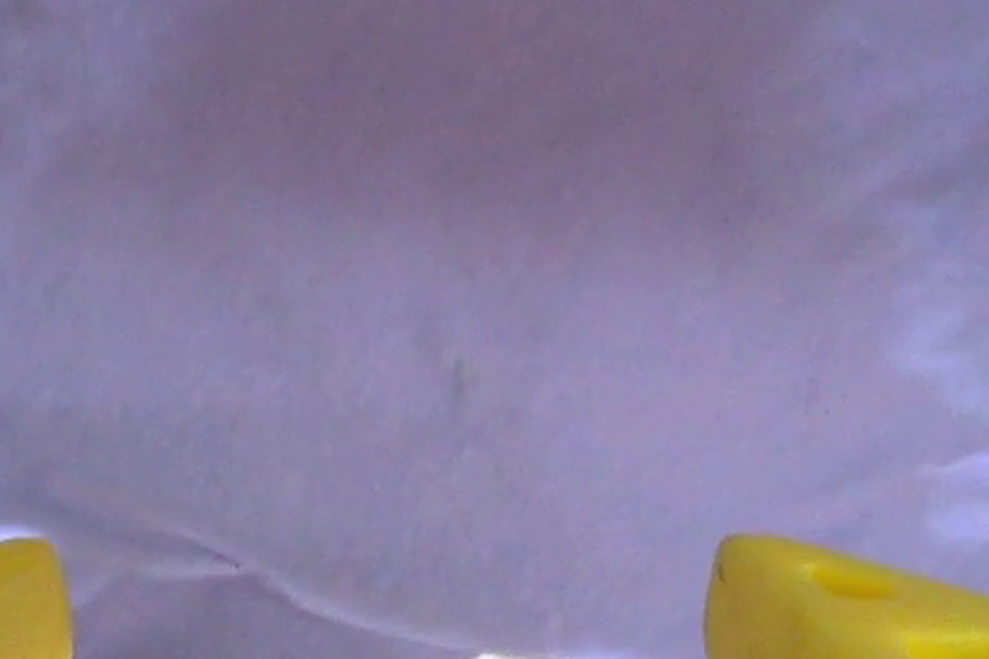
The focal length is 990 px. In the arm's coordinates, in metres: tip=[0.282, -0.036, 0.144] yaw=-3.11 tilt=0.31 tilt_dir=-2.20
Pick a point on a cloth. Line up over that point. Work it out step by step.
Cloth: pixel (388, 136)
Going straight down, the gripper lands at: (272, 268)
Error right in the image ≈ 0.026 m
Error up in the image ≈ 0.028 m
Image right, in the arm's axes = (cos(yaw), sin(yaw)) = (cos(-3.11), sin(-3.11)) = (-1.000, -0.032)
Image up, in the arm's axes = (-sin(yaw), cos(yaw)) = (0.032, -1.000)
Move = error right · image right + error up · image up = 0.026 · (-1.000, -0.032) + 0.028 · (0.032, -1.000) = (-0.025, -0.029) m
Goal = tip + move = (0.282, -0.036) + (-0.025, -0.029) = (0.257, -0.065) m
Length of the move = √((-0.025)² + (-0.029)²) = 0.038 m
Lined up already (within 0.02 m)? 0.038 ≥ 0.02, so no
